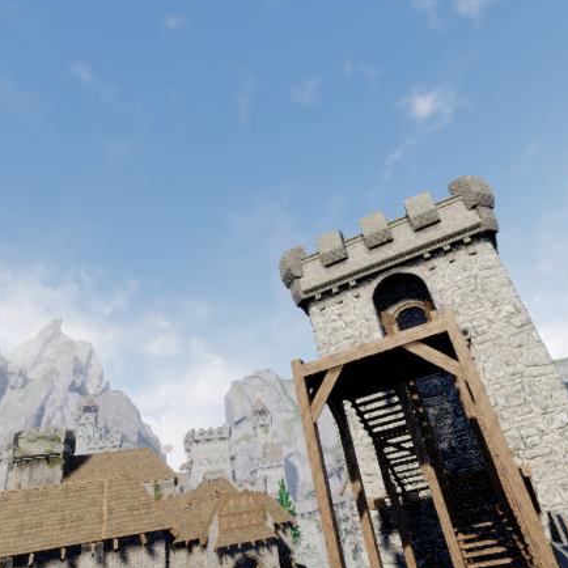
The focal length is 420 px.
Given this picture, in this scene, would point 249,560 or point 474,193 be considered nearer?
point 474,193

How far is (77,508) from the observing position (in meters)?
21.9

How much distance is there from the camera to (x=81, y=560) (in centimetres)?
2016

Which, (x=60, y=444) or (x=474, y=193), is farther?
(x=60, y=444)

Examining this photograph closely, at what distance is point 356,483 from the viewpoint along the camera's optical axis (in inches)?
457

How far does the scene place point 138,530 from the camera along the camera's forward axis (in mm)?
21366

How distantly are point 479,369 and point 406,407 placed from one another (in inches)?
315

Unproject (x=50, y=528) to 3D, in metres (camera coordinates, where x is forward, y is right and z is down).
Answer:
(20.70, -11.66, 12.26)

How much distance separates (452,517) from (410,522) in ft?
16.8

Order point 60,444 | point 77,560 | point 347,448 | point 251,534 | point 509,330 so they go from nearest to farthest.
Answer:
point 347,448
point 509,330
point 77,560
point 251,534
point 60,444

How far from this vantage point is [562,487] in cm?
1515

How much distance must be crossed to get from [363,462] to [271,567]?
91.1 feet

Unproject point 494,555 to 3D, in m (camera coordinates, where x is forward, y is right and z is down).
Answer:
(14.89, 7.77, 10.02)

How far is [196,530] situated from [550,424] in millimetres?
36216

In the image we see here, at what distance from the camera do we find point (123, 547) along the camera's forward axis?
2113cm

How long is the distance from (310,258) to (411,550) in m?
15.1

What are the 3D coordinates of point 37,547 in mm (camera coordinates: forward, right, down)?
(19729, -11759, 12637)

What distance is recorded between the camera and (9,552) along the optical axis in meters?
19.3

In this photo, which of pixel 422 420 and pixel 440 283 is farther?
pixel 440 283

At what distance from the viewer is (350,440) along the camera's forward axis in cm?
1222

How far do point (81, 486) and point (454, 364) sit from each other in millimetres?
22712

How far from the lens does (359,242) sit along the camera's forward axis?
22950 millimetres

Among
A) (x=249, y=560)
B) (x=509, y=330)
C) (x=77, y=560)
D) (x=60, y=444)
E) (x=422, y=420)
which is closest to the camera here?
(x=422, y=420)
